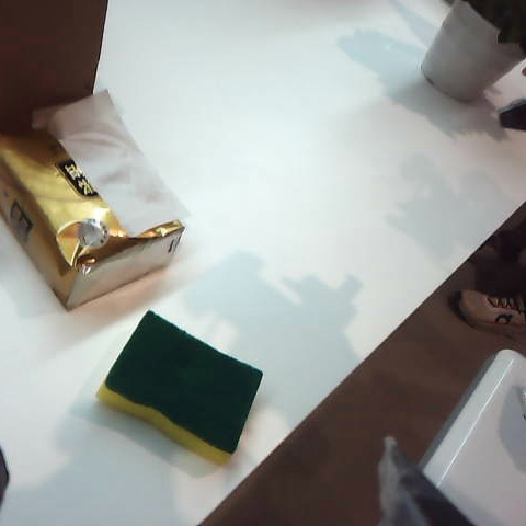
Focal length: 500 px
More than 20 centimetres wide: is that true of the sponge?
1. Yes
2. No
2. No
How long would the sponge be if I held it up to a ruler?
1. 10 centimetres
2. 20 centimetres
1. 10 centimetres
